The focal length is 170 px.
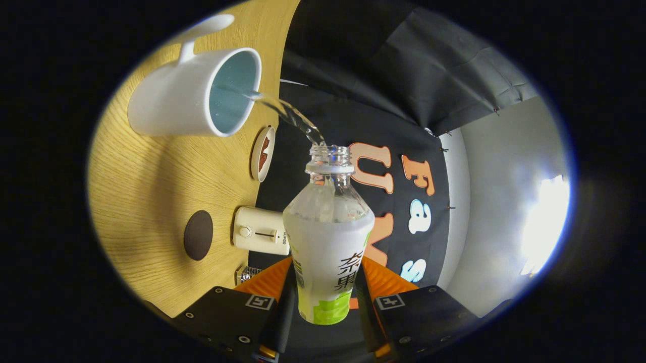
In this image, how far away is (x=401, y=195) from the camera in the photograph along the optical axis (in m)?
0.843

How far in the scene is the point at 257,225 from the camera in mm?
351

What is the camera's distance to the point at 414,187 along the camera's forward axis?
902 millimetres

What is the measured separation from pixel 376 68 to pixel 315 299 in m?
1.102

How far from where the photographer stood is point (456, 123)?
1007 millimetres

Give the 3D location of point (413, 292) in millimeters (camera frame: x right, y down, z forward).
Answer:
(48, 67, 65)

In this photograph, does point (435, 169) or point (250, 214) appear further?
point (435, 169)

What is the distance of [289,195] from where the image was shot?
67.3 cm

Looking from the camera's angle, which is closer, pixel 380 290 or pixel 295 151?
pixel 380 290

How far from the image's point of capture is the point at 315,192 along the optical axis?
0.310 ft

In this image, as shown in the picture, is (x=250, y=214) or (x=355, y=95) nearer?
(x=250, y=214)

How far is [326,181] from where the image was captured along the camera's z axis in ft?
0.310

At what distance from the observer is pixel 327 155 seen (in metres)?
0.092

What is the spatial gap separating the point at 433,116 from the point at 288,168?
121.0cm

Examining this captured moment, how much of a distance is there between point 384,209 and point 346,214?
2.432 ft

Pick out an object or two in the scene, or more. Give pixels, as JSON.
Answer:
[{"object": "cup", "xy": [197, 95]}, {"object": "table", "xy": [146, 202]}]

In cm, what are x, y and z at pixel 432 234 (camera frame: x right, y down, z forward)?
(68.9, 34.5, 88.2)

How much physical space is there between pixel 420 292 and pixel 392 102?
1224 millimetres
